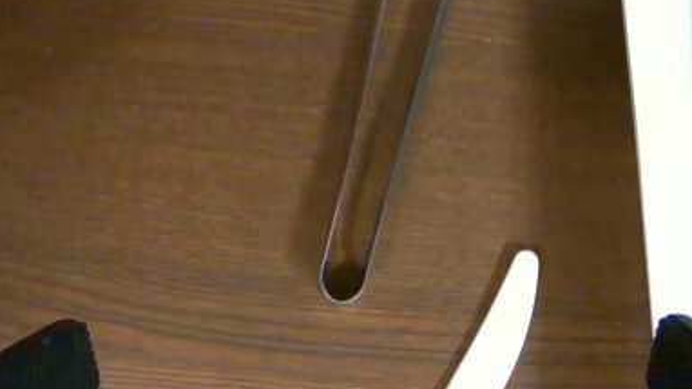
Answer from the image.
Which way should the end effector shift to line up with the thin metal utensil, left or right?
Left.

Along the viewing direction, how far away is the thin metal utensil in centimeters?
28.6 centimetres.

